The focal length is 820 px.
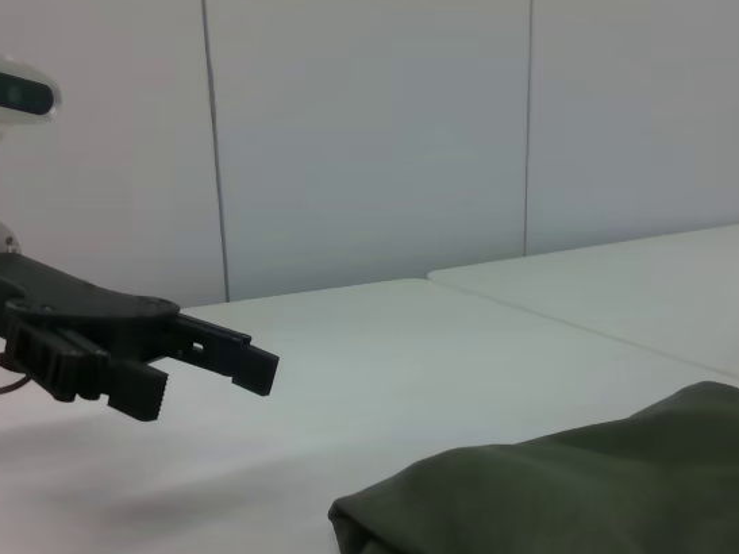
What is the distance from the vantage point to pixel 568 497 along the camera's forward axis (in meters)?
0.305

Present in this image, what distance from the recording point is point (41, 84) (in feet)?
1.452

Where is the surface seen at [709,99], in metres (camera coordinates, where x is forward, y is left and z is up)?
(1.140, -0.475, 0.248)

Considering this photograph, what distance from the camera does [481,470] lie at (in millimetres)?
335

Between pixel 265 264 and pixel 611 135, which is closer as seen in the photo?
pixel 265 264

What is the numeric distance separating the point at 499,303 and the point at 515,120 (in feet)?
1.008

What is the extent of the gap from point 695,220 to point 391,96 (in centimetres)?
53.0

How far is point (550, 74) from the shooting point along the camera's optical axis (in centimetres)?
102.3

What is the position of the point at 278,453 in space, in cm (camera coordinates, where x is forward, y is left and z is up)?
(47.2, 5.2, -10.2)

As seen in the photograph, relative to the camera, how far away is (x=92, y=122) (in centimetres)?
79.8

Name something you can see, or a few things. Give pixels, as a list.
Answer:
- shirt (608,526)

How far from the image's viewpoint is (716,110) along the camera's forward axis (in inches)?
45.24

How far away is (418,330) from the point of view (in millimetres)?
716

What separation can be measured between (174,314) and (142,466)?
0.100 metres

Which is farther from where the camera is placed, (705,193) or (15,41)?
(705,193)

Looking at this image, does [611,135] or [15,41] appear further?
[611,135]

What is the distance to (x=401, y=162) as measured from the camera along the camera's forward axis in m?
0.956

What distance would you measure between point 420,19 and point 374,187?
0.193m
